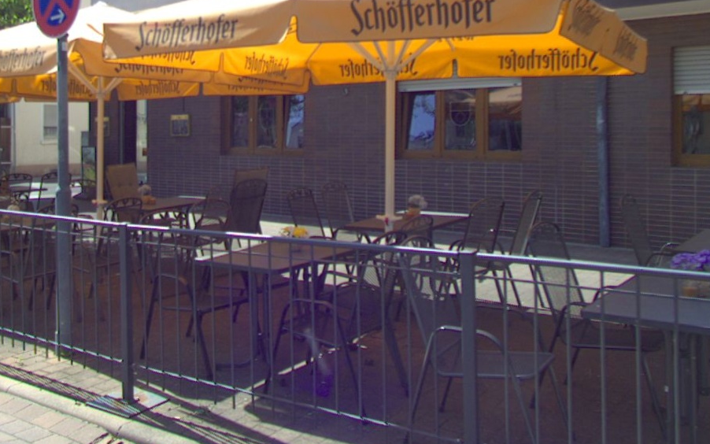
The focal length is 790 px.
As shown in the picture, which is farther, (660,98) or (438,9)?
(660,98)

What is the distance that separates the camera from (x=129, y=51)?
4.88 meters

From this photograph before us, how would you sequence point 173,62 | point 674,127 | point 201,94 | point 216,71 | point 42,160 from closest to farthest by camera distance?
point 173,62 < point 216,71 < point 201,94 < point 674,127 < point 42,160

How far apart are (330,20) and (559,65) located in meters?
3.06

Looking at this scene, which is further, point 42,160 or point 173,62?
point 42,160

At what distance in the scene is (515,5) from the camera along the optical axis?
4006 mm

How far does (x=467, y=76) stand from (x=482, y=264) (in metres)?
2.67

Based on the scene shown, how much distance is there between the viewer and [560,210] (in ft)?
35.5

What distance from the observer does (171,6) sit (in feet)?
16.8

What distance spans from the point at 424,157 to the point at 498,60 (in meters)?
4.96

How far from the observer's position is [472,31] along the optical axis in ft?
13.5

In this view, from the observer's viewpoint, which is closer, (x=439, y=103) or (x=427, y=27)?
(x=427, y=27)

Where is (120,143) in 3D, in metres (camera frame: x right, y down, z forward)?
(-4.90, -1.56, 15.93)

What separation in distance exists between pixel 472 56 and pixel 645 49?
4.34 feet

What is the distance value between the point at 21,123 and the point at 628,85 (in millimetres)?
22113

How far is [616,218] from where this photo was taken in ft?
34.0

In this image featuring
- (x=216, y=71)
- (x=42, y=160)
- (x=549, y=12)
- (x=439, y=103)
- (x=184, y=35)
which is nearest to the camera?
(x=549, y=12)

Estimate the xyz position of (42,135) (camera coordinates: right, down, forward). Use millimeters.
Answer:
(-11353, -2977, 27032)

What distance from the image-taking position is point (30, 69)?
5.50m

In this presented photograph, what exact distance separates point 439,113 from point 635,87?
2.67m

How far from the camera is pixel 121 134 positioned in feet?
52.1

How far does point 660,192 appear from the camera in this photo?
397 inches

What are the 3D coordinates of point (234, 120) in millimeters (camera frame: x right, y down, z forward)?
(-2223, -1821, 14403)
